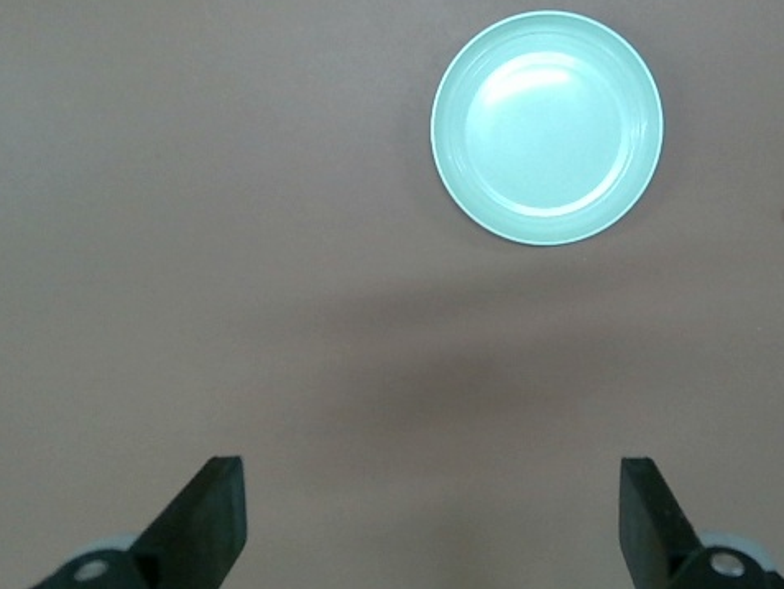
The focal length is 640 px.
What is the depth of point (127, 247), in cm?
57.8
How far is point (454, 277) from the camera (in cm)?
58.3
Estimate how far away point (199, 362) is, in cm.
59.3
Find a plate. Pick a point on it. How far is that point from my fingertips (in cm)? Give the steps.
Where the fingertips would meet: pixel (433, 470), depth ≈ 16.4 cm
Plate: pixel (546, 111), depth ≈ 55.9 cm
Forward = object depth - fingertip depth = 55.9 - 16.4 = 39.5 cm
Right of the fingertips ≈ 7.4 cm
Down from the fingertips ≈ -16.6 cm
Total distance = sqrt(forward^2 + right^2 + down^2) = sqrt(39.5^2 + 7.4^2 + (-16.6)^2) = 43.5 cm
